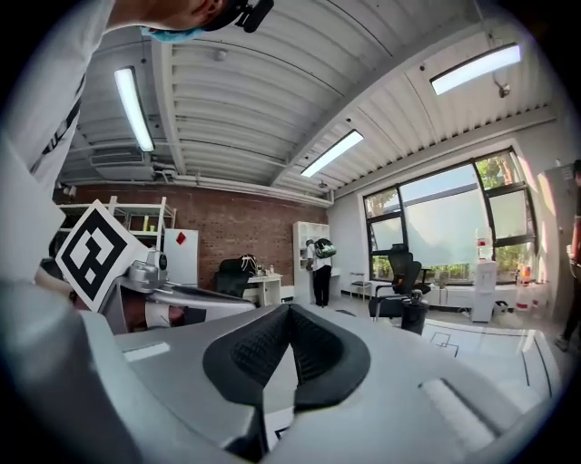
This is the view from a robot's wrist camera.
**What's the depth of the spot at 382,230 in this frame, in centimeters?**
Approximately 287 centimeters.

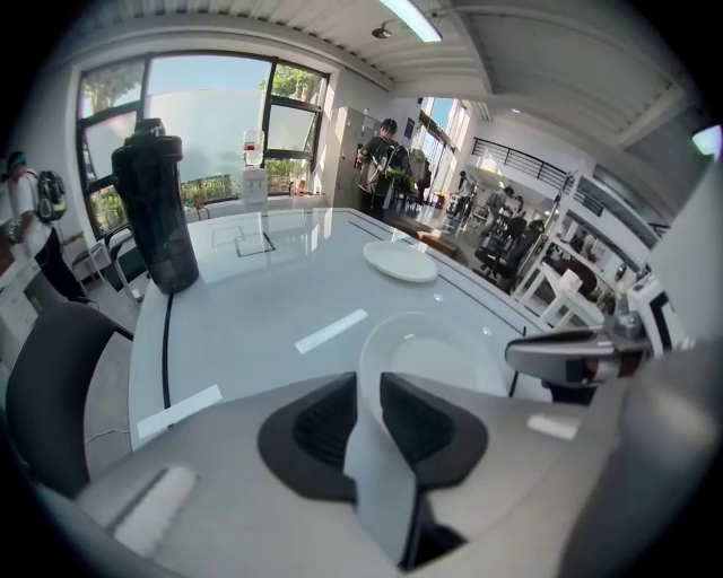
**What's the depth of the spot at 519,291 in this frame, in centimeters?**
Approximately 180 centimeters.

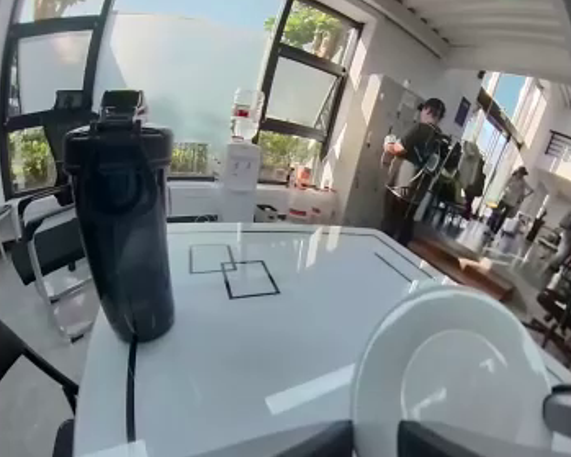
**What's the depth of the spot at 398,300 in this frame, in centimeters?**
Approximately 35 centimeters.

